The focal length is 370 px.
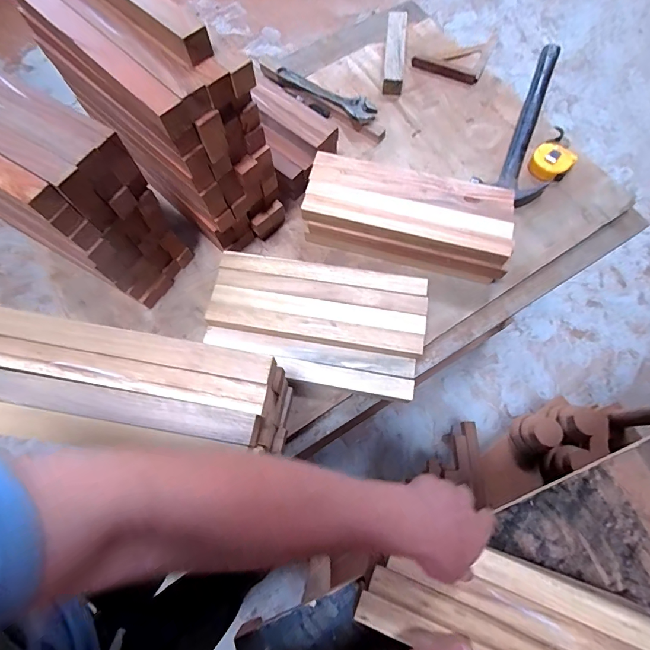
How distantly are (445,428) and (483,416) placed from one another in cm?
14.3

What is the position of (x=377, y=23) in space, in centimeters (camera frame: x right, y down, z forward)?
(11.8, -67.9, 82.2)

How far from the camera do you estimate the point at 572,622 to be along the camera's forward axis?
0.40 m

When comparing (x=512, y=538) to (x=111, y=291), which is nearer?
(x=512, y=538)

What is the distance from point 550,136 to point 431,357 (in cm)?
51.2

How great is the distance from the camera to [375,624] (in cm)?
39.6

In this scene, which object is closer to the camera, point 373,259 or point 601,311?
point 373,259

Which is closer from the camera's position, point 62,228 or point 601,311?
point 62,228

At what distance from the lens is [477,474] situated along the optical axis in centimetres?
101.8

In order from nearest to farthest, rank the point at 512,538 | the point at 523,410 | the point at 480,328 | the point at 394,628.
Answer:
the point at 394,628
the point at 512,538
the point at 480,328
the point at 523,410

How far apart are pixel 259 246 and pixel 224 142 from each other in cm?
22.3

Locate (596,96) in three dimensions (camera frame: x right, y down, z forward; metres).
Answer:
(1.270, -1.070, 1.709)

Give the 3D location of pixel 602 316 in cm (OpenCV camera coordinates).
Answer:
(102.0, -2.9, 134.3)

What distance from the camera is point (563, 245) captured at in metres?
0.64

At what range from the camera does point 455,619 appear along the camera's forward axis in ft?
1.30

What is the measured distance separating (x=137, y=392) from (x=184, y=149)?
0.908 feet

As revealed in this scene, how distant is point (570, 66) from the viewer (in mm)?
1762

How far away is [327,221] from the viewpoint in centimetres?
59.1

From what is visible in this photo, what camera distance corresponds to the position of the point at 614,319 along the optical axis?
1341 millimetres

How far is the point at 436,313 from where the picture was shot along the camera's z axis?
1.956 feet

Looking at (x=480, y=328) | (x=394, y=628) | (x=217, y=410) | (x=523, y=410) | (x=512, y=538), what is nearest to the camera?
(x=217, y=410)

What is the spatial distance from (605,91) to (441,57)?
4.918 ft

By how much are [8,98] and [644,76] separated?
97.34 inches
